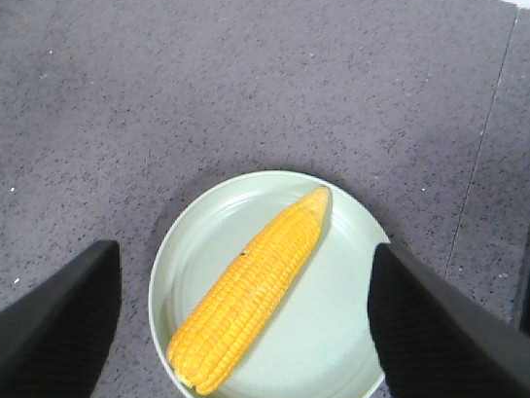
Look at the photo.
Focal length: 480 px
fingertips to the green plate at (327, 348) - 0.058 m right, 0.188 m down and 0.178 m forward
